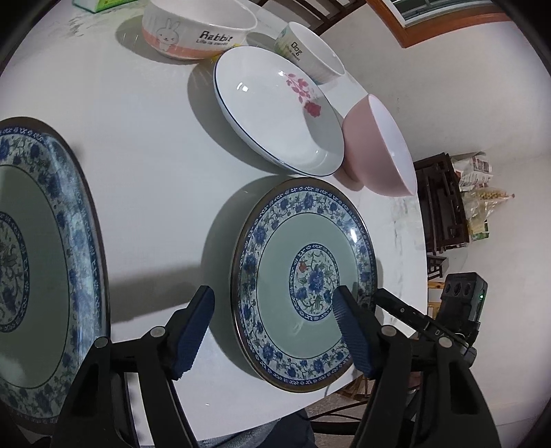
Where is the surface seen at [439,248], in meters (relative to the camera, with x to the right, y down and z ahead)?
(1.679, 0.140, 1.681)

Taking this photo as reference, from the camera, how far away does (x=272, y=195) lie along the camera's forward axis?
0.534ft

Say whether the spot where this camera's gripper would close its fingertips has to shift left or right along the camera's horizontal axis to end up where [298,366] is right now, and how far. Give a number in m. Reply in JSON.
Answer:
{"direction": "right", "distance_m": 0.021}

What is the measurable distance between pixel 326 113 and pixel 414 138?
1872mm

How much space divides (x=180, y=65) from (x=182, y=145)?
103 millimetres

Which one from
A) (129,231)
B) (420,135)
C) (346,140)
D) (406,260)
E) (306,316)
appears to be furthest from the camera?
(420,135)

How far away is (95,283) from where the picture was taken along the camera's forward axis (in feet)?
0.25

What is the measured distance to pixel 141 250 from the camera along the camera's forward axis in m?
0.12

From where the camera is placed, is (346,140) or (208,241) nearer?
(208,241)

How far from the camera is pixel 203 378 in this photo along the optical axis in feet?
0.40

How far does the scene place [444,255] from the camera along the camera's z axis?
2.05m

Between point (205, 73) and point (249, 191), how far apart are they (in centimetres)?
14.0

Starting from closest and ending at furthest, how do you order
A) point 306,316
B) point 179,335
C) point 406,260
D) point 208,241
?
1. point 179,335
2. point 208,241
3. point 306,316
4. point 406,260

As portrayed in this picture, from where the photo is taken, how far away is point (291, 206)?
18.6 cm

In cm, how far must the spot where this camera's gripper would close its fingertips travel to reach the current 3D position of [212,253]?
5.2

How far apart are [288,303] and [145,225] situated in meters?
0.13

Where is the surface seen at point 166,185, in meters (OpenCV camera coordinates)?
(-0.075, -0.034, 0.132)

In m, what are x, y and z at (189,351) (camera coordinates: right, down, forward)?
(-0.036, 0.049, 0.074)

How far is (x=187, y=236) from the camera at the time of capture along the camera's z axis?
13.8 centimetres

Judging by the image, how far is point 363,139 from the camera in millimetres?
211

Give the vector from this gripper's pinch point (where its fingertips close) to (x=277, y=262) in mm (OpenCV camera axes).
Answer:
(3, -12, 43)

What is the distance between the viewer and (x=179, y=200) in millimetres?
137

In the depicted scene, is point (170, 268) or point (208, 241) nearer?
point (170, 268)

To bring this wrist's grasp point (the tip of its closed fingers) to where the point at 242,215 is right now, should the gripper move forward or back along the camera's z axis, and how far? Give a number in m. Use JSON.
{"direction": "forward", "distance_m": 0.038}

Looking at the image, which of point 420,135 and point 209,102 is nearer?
point 209,102

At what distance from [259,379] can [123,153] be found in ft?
0.68

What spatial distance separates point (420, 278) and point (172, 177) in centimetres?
64.0
